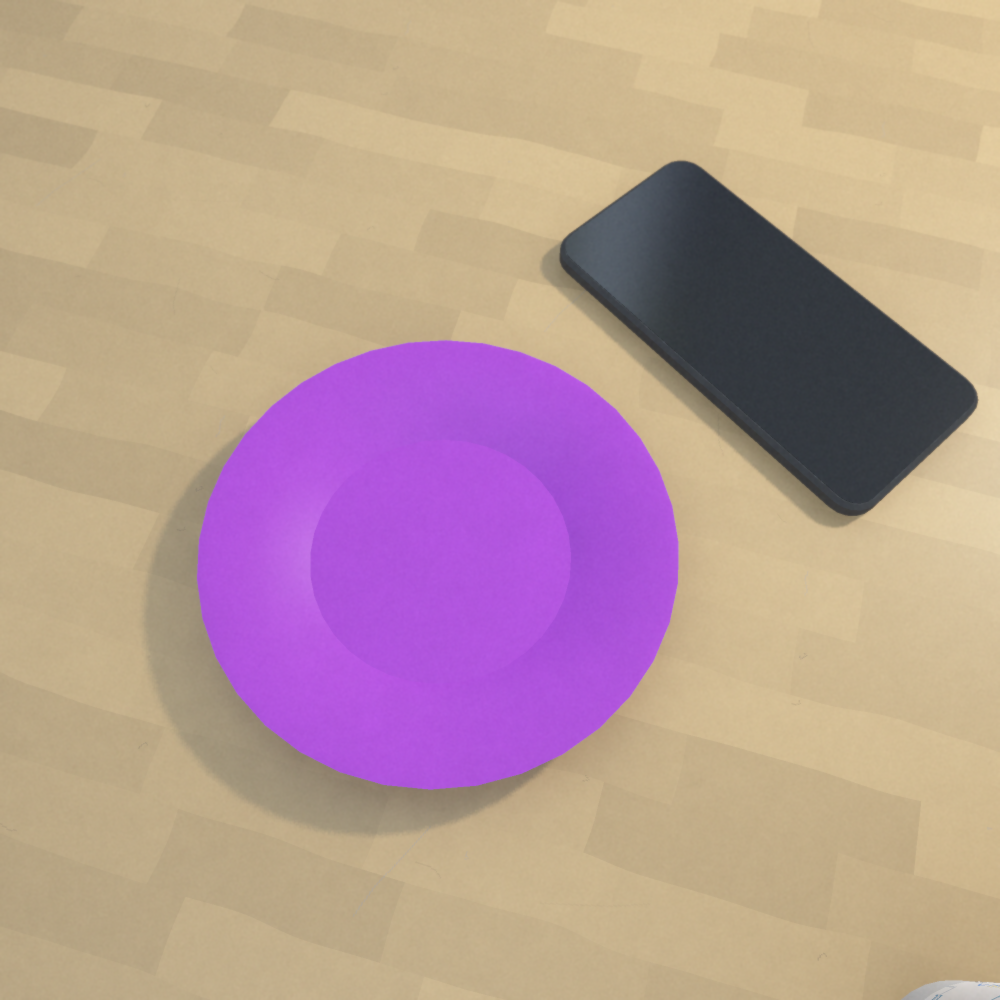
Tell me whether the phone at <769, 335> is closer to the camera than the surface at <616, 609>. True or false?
False.
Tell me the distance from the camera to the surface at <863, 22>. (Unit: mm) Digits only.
448
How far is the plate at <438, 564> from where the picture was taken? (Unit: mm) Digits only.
331
